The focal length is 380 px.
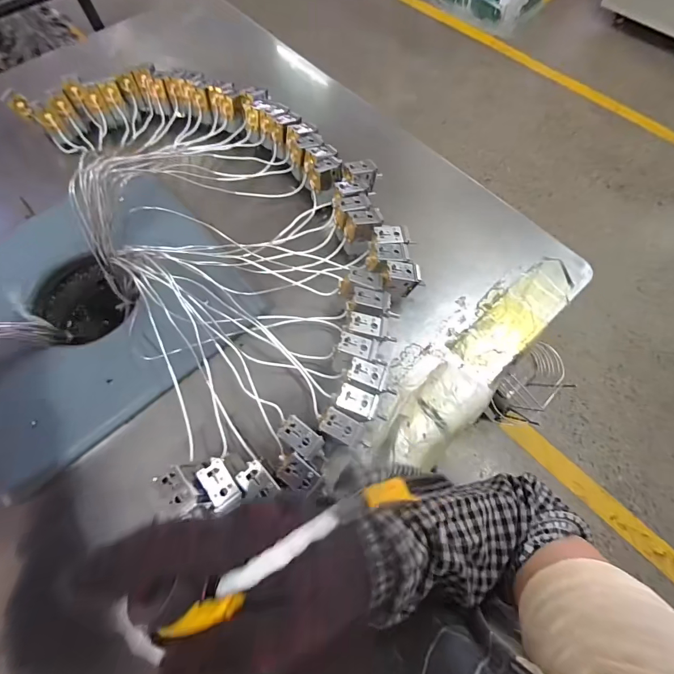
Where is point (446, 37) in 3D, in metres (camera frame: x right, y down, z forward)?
(0.597, -1.619, 1.925)

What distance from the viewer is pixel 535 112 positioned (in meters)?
1.804

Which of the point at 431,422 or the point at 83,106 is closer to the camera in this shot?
the point at 431,422

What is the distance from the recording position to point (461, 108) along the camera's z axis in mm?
1836

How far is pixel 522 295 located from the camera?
1.462ft

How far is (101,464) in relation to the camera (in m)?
0.411

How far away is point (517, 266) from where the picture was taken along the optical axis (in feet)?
1.523

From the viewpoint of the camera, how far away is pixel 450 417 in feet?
1.294

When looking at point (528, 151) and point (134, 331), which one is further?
point (528, 151)

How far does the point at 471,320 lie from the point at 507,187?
1.518 meters

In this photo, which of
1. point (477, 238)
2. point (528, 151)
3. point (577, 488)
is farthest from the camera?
point (528, 151)

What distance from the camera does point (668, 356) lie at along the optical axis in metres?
1.283

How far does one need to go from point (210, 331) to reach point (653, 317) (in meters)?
1.614

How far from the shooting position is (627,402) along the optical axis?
1.246 m

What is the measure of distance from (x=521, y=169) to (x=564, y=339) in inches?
34.75

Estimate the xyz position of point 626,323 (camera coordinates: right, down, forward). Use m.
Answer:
(1.074, -0.054, 1.338)

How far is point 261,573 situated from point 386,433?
21.7cm

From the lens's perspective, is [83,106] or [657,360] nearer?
[83,106]

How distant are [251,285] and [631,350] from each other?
143.2 centimetres

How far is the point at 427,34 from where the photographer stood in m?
1.959

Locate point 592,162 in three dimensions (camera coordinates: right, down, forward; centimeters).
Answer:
(120.9, -82.5, 167.6)

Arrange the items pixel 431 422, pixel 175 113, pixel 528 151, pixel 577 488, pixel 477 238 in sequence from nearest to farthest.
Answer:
1. pixel 431 422
2. pixel 477 238
3. pixel 175 113
4. pixel 577 488
5. pixel 528 151

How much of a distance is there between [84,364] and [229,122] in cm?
38.0
